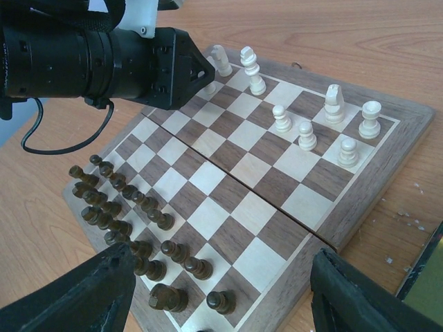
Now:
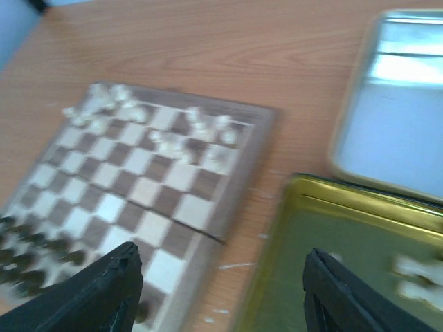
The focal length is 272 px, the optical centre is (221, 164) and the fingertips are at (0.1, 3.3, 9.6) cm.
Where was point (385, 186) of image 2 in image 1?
out of view
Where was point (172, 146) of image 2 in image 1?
[290, 127]
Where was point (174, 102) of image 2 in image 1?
[299, 80]
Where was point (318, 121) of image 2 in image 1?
out of view
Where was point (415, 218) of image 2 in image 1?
out of view
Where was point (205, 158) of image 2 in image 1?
[331, 148]
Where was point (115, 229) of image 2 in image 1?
[211, 202]
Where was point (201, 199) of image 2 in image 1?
[317, 194]
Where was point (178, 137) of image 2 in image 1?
[299, 119]
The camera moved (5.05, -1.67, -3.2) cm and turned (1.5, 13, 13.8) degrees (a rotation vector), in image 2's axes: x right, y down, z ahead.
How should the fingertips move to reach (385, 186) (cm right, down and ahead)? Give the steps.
Same point in image 1: out of view, so can't triangulate
Depth ≈ 18.9 cm
Right of the camera = (x − centre x) × depth / focal length = (385 − 221) × 18.9 / 272 = 11.4 cm
Down from the camera = (y − centre y) × depth / focal length = (186 − 164) × 18.9 / 272 = 1.5 cm
Offset = (right, down, depth) − fingertips = (11.4, 1.5, 18.9) − (0.1, 3.3, 9.6) = (11.3, -1.8, 9.3) cm
Between the fingers? no
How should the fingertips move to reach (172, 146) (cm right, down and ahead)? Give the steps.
Same point in image 1: (290, 127)
Lens distortion: small
With the camera's turn undone = (290, 127) rotated by (-1.5, -13, -13.8) degrees = (218, 127)
Shift in x = 218 − 172 = 46 px
Pixels from centre = 218 − 221 = -3 px
Depth = (focal length × move right − pixels from centre × move ahead) / shift = (272 × 5.05 − (-3) × (-3.2)) / 46 = (1373.6 − 9.6) / 46 = 1364 / 46 = 29.7 cm
Right of the camera = (x − centre x) × depth / focal length = (172 − 221) × 29.7 / 272 = -5.4 cm
Down from the camera = (y − centre y) × depth / focal length = (146 − 164) × 29.7 / 272 = -2.0 cm
Offset = (right, down, depth) − fingertips = (-5.4, -2.0, 29.7) − (0.1, 3.3, 9.6) = (-5.5, -5.3, 20.1) cm
Between the fingers? no
